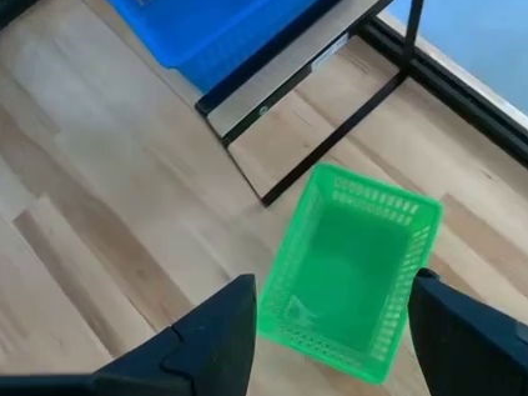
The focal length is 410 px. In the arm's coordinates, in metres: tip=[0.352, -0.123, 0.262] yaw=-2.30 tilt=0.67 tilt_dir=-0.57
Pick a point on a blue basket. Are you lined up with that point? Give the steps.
Blue basket: pixel (202, 31)
Where the gripper would land if lowered straight down: (348, 329)
Error right in the image: about -0.068 m
Error up in the image: about 0.144 m
Image right, in the arm's axes = (cos(yaw), sin(yaw)) = (cos(-2.30), sin(-2.30)) = (-0.666, -0.746)
Image up, in the arm's axes = (-sin(yaw), cos(yaw)) = (0.746, -0.666)
Move = error right * image right + error up * image up = -0.068 * (-0.666, -0.746) + 0.144 * (0.746, -0.666) = (0.153, -0.045) m
Goal = tip + move = (0.352, -0.123) + (0.153, -0.045) = (0.505, -0.168) m
Length of the move = sqrt(0.153^2 + (-0.045)^2) = 0.159 m
Lined up (within 0.02 m)? 0.159 >= 0.02, so no
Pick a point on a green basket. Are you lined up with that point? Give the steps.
Green basket: pixel (357, 244)
Where the gripper would land if lowered straight down: (348, 329)
Error right in the image: about 0.011 m
Error up in the image: about 0.079 m
Image right, in the arm's axes = (cos(yaw), sin(yaw)) = (cos(-2.30), sin(-2.30)) = (-0.666, -0.746)
Image up, in the arm's axes = (-sin(yaw), cos(yaw)) = (0.746, -0.666)
Move = error right * image right + error up * image up = 0.011 * (-0.666, -0.746) + 0.079 * (0.746, -0.666) = (0.052, -0.061) m
Goal = tip + move = (0.352, -0.123) + (0.052, -0.061) = (0.404, -0.184) m
Length of the move = sqrt(0.052^2 + (-0.061)^2) = 0.080 m
Lined up (within 0.02 m)? 0.080 >= 0.02, so no
